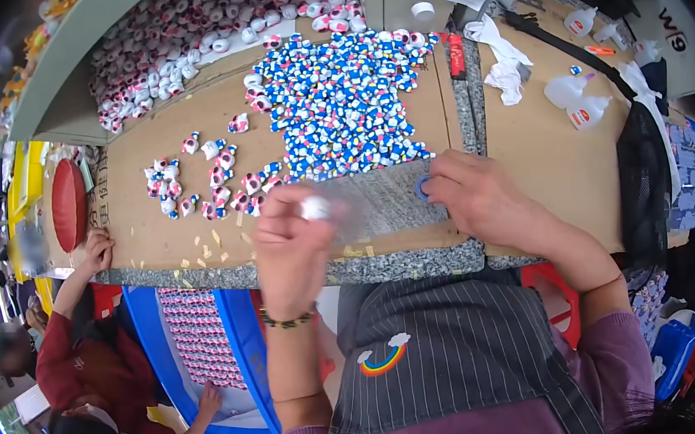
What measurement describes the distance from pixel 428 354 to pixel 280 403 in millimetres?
241

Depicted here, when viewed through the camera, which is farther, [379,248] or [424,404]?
[379,248]

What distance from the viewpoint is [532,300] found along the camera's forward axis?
0.735 feet

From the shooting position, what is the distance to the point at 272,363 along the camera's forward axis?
0.286 meters

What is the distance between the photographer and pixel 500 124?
0.291m

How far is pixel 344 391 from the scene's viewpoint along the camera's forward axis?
0.237 meters

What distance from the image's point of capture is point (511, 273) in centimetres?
40.2

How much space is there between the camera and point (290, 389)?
29.6cm

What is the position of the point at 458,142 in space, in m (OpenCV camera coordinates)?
(0.139, -0.095, 0.302)

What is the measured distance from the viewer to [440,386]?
17.6 centimetres

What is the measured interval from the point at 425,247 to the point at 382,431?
22.2 centimetres

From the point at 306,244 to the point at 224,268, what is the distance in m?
0.221

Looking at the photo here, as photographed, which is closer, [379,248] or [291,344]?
[291,344]

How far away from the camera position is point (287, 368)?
0.285 meters

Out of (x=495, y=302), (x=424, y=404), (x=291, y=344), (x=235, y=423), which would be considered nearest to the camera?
(x=424, y=404)

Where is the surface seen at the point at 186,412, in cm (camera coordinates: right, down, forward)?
(-58.4, 67.8, 60.2)

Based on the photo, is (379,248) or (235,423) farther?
(235,423)

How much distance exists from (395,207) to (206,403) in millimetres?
876

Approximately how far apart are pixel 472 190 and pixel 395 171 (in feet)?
0.347

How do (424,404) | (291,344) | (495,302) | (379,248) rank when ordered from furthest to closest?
(379,248)
(291,344)
(495,302)
(424,404)

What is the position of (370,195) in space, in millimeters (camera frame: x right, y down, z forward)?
(26, -25, 299)

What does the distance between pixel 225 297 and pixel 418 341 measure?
44.9 centimetres

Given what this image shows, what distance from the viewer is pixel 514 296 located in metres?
0.229
